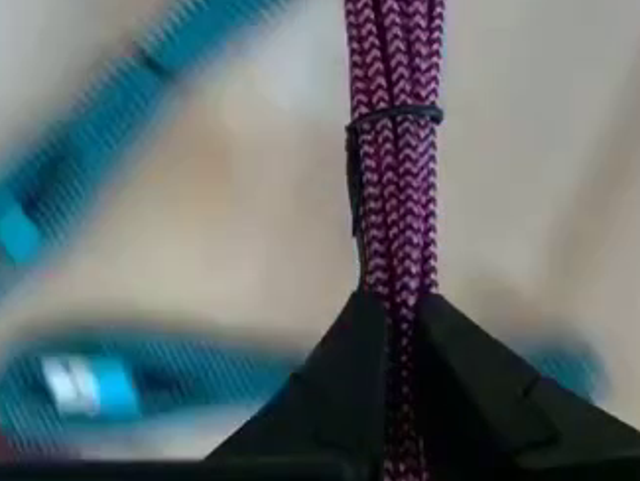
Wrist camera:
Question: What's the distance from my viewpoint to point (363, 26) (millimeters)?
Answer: 111

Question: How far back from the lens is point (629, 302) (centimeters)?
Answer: 17.3

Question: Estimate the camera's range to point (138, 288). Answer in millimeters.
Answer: 182

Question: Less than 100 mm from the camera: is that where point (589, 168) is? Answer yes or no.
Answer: No.

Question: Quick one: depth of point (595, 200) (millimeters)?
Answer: 167

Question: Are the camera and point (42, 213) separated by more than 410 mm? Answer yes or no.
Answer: No.

